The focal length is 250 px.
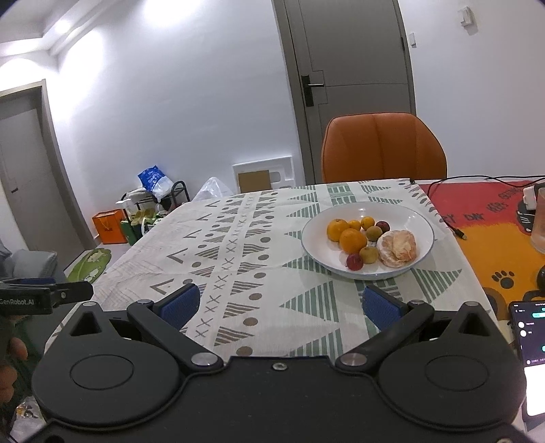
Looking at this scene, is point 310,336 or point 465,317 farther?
point 310,336

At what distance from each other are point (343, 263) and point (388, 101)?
1.638m

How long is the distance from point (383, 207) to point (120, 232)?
2.545m

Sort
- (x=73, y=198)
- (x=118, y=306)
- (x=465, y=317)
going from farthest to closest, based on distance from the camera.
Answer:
(x=73, y=198) > (x=118, y=306) > (x=465, y=317)

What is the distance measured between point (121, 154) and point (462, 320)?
99.87 inches

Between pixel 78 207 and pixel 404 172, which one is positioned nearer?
pixel 404 172

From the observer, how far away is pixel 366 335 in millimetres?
252

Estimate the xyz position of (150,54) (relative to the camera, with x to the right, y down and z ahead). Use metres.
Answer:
(-1.045, -1.381, 1.522)

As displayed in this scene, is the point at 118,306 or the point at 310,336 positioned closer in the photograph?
the point at 310,336

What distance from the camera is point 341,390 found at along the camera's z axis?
46 millimetres

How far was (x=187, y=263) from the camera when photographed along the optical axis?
44.5cm

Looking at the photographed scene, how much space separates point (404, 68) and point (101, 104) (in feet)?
8.437

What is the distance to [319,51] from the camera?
4.729 ft

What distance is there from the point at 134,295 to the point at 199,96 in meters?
1.741

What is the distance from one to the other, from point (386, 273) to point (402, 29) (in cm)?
187.6

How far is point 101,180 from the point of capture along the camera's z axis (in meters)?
2.116

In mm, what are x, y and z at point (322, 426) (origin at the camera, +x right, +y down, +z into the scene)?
(8, 38, 36)

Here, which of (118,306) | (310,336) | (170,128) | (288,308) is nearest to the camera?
(310,336)

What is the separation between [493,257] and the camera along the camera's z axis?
0.301 metres

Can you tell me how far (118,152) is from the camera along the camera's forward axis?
1.962m

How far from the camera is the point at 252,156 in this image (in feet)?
6.137

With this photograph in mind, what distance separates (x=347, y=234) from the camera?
369mm

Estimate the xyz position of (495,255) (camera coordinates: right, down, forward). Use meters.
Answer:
(0.355, 0.050, 0.304)
